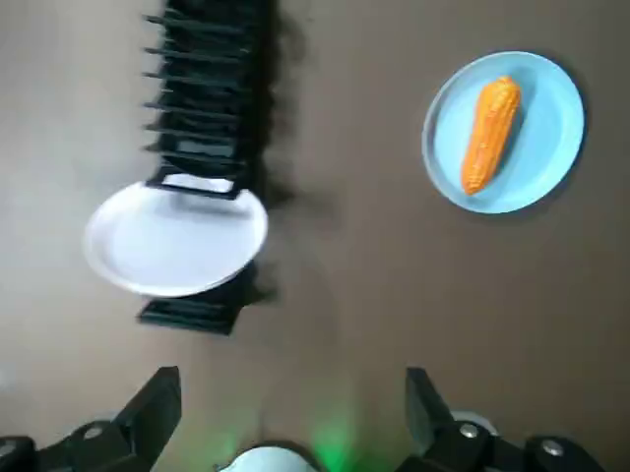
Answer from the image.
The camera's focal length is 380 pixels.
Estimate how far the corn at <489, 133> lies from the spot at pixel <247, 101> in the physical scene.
Roughly 27 centimeters.
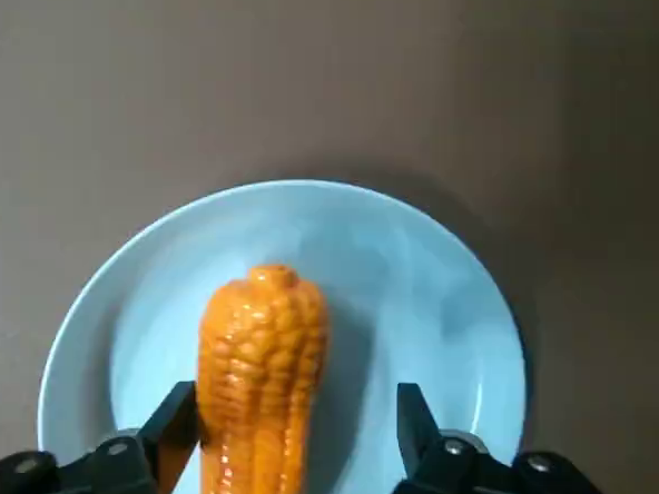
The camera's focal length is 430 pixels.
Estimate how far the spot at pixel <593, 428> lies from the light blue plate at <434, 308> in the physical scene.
Roughly 11 centimeters.
